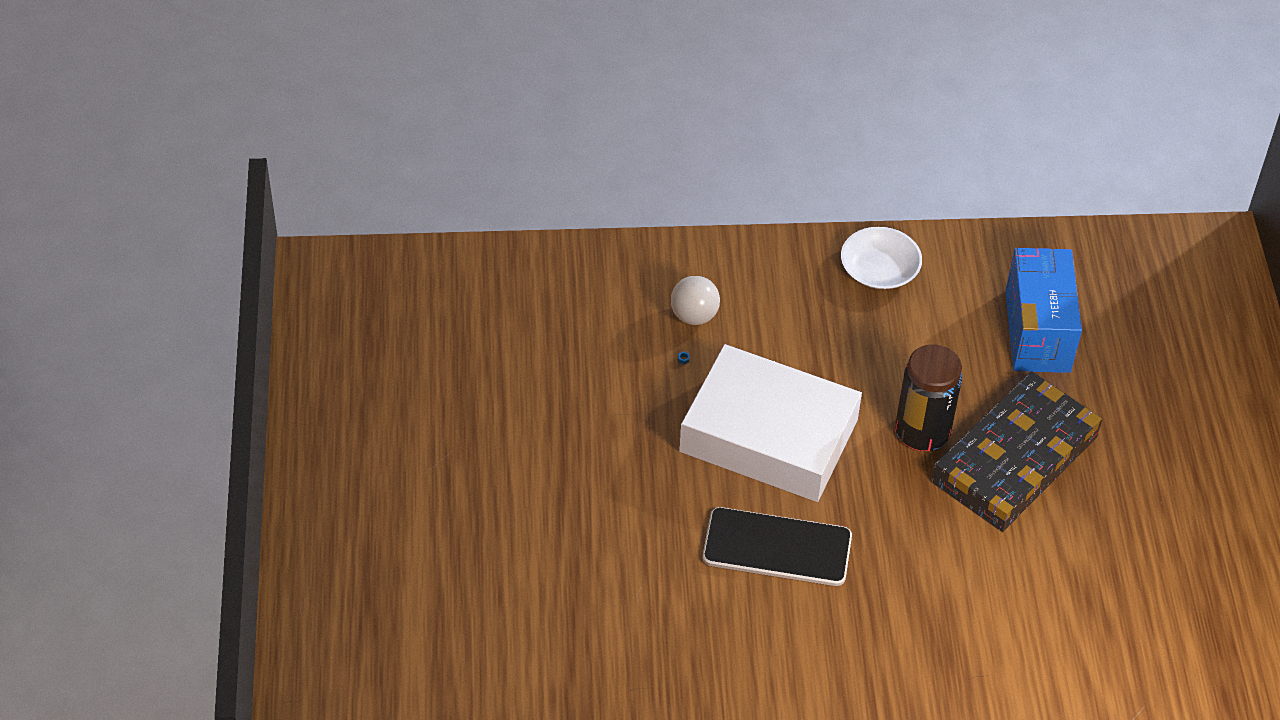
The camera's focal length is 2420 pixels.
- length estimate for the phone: 0.5 ft
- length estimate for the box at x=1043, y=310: 0.5 ft
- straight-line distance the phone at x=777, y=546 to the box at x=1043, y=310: 1.4 ft
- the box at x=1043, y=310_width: 0.3 ft
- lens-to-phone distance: 8.5 ft
